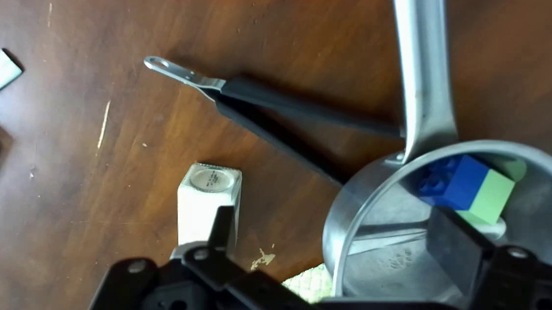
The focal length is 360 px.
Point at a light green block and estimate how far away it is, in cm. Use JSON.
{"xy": [484, 212], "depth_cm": 23.3}
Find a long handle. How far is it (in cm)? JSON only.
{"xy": [420, 101], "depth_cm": 19.1}
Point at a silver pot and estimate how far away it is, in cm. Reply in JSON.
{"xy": [394, 271], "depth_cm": 27.8}
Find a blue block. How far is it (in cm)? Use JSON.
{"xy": [449, 187], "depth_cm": 23.3}
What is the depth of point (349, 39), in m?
0.227
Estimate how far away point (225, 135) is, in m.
0.274
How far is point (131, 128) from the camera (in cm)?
28.1
